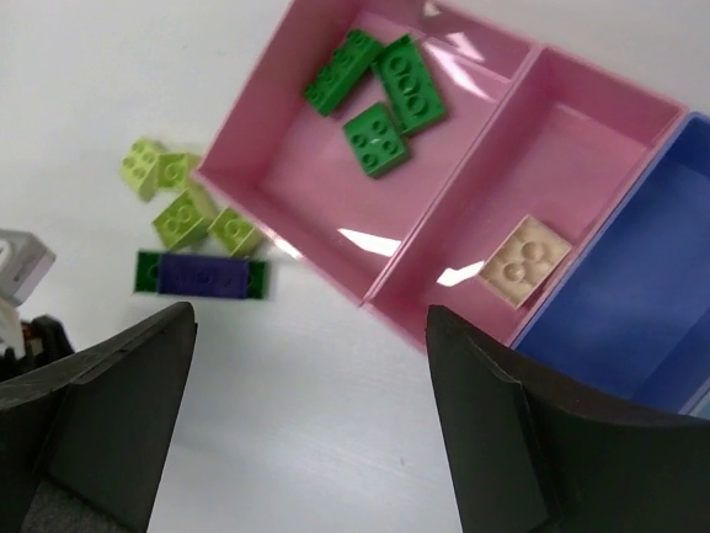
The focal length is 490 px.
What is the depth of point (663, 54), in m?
0.281
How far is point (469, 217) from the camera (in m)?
0.318
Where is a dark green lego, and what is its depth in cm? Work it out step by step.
Pixel: (399, 67)
Edge pixels: (386, 95), (430, 74)
Span in the image = sqrt((430 - 386)**2 + (95 - 74)**2) = 49 px
Actual span ~ 3.2 cm
Depth = focal length * actual span / span in the image = 490 * 3.2 / 49 = 32.0 cm
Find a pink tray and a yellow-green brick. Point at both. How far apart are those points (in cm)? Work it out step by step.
Pink tray: pixel (546, 137), depth ~ 30.2 cm
Yellow-green brick: pixel (139, 165), depth ~ 41.5 cm
Difference across the image ~ 30.0 cm
Depth difference = 41.5 - 30.2 = 11.3 cm
Straight-line distance = sqrt(difference across the image**2 + depth difference**2) = sqrt(30.0**2 + 11.3**2) = 32.1 cm
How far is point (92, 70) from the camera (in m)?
0.472
